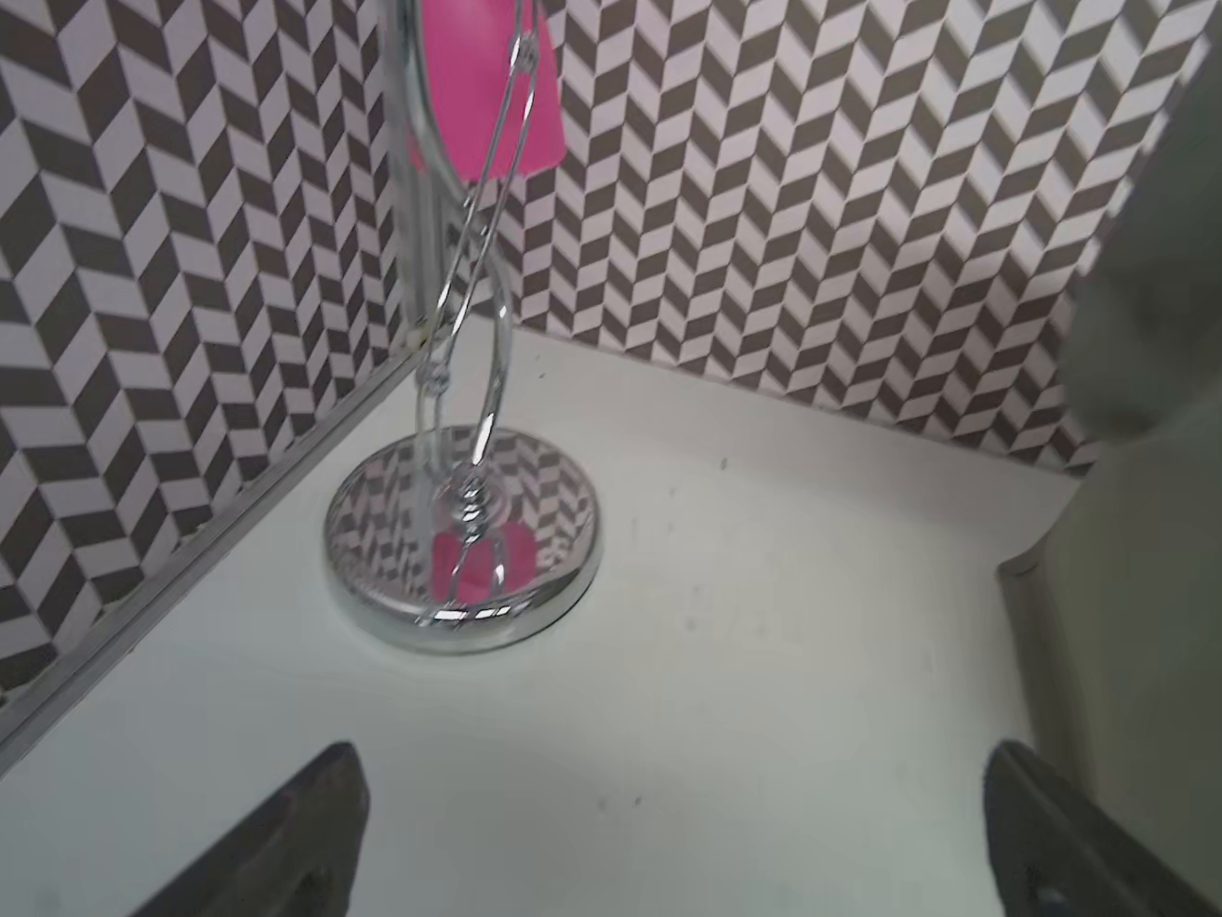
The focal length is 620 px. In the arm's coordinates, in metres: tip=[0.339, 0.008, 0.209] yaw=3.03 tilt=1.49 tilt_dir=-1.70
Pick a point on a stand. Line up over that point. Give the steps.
Stand: at (464, 551)
Where the gripper would land: below the image
Error right in the image ≈ -0.056 m
Error up in the image ≈ 0.197 m
Image right, in the arm's axes = (cos(yaw), sin(yaw)) = (cos(3.03), sin(3.03)) = (-0.994, 0.111)
Image up, in the arm's axes = (-sin(yaw), cos(yaw)) = (-0.111, -0.994)
Move = error right * image right + error up * image up = -0.056 * (-0.994, 0.111) + 0.197 * (-0.111, -0.994) = (0.034, -0.202) m
New position = tip + move = (0.339, 0.008) + (0.034, -0.202) = (0.373, -0.194) m
Distance to move = sqrt(0.034^2 + (-0.202)^2) = 0.205 m
Already lined up (within 0.02 m)? 0.205 >= 0.02, so no
